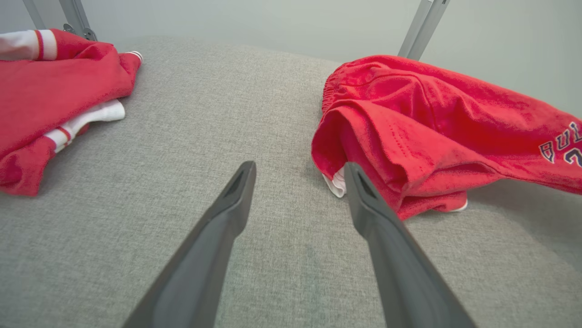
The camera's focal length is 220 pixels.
(1) Find the depth of the spot at (146, 222). I need it in inches. Leave out the unit.
Solution: 5.6
(2) Let me know whether the spot at (388, 105) is farther from the camera than 4 inches. Yes or no?
Solution: Yes
(3) Is the spot at (341, 243) nearer than 4 inches to the camera or not? Yes or no?
Solution: No
